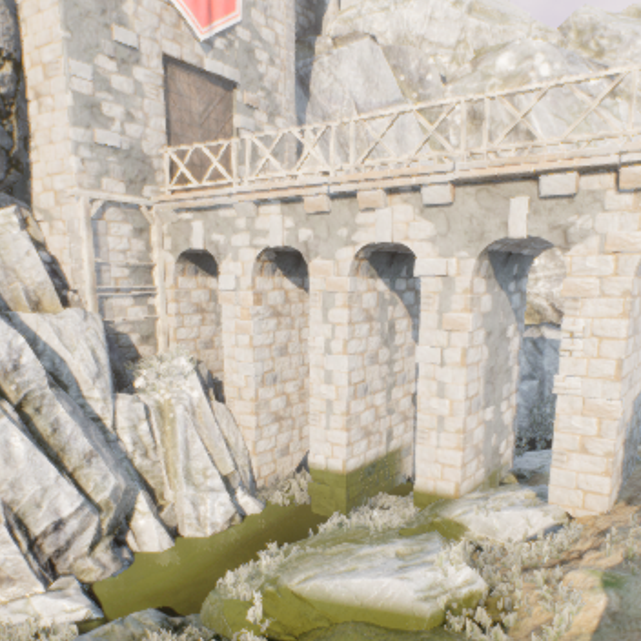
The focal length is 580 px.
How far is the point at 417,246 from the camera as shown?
1284 cm

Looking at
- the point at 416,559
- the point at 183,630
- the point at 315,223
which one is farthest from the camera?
the point at 315,223

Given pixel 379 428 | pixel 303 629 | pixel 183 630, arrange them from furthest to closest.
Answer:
pixel 379 428, pixel 183 630, pixel 303 629

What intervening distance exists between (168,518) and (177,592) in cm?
279

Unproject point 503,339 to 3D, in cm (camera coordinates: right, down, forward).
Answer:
(448, 56, 1418)

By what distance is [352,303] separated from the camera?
14.1m

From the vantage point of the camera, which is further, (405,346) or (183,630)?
(405,346)

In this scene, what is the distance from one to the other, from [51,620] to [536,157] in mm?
12250

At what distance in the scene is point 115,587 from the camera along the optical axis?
11.5 meters

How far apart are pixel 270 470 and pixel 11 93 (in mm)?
11780

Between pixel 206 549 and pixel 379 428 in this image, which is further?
pixel 379 428

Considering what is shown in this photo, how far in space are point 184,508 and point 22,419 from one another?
4.25 meters

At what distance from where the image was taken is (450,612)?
319 inches

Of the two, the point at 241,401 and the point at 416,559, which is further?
the point at 241,401

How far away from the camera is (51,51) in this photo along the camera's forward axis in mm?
15657

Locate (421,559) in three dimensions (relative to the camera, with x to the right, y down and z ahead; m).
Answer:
(1.67, 3.98, 9.08)

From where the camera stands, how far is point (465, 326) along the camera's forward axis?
1222cm

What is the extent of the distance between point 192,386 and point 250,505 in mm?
3551

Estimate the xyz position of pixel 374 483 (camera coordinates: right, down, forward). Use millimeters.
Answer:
(1476, 4522, 15379)

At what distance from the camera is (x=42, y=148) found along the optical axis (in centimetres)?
1624

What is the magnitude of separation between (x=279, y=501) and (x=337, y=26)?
22.4 metres

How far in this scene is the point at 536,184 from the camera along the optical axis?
1138 cm

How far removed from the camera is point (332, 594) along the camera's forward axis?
8.42 m
